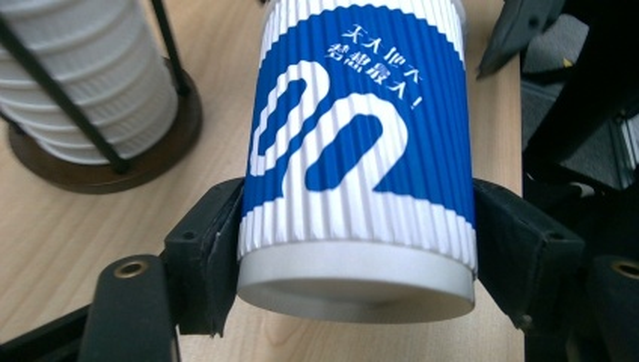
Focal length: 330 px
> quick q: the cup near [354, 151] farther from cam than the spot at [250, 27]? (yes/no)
No
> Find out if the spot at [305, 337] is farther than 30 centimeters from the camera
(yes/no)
No
